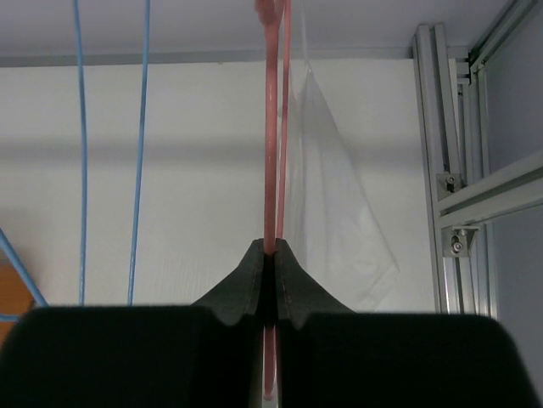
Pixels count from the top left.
How far back from the lens is the surface at [192, 197]?
56.2 centimeters

If you stretched a string from the surface at [192, 197] straight to the surface at [348, 175], how long would it be?
26.3 centimeters

Which one's further back, the surface at [348, 175] or the surface at [529, 297]?
The surface at [348, 175]

If you stretched a string from the surface at [111, 112] straight to the surface at [456, 362], how long would it be?
69.0 centimeters

